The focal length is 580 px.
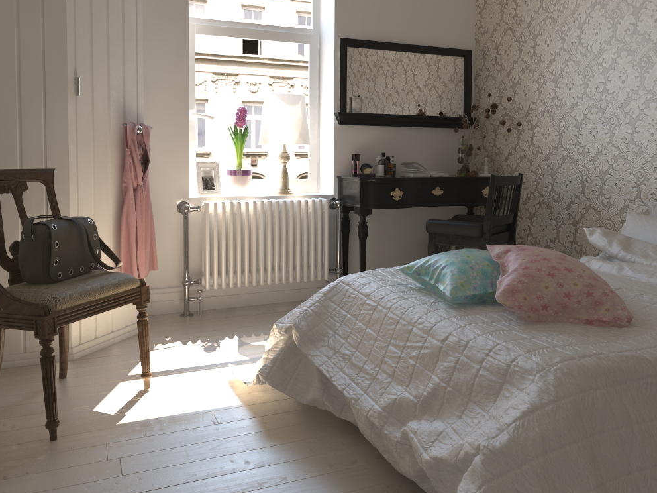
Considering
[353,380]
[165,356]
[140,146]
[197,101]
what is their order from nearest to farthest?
[353,380] < [165,356] < [140,146] < [197,101]

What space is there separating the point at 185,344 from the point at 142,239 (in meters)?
0.59

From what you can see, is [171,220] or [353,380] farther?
[171,220]

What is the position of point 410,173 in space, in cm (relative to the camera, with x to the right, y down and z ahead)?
(54, -48, 384)

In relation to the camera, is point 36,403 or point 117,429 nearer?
point 117,429

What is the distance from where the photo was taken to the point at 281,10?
12.7 feet

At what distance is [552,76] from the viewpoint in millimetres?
3511

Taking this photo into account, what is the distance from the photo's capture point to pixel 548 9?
11.4 feet

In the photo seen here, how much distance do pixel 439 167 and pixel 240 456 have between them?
9.18ft

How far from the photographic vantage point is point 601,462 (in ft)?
3.88

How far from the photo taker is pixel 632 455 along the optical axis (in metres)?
1.21

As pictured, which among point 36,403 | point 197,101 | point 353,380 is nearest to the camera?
point 353,380

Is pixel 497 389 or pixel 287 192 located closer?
pixel 497 389

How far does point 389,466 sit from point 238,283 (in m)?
1.90

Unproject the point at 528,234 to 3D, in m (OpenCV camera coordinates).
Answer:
(1.31, -0.08, 3.82)

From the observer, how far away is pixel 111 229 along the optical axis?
2952mm

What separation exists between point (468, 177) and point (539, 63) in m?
0.85

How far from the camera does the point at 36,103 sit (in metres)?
2.57

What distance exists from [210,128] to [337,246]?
3.72 ft

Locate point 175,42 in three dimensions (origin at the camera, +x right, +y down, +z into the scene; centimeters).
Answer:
(-90, -121, 336)

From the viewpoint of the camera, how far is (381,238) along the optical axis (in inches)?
161

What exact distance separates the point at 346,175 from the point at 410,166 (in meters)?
0.44

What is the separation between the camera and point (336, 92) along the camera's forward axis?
380 centimetres
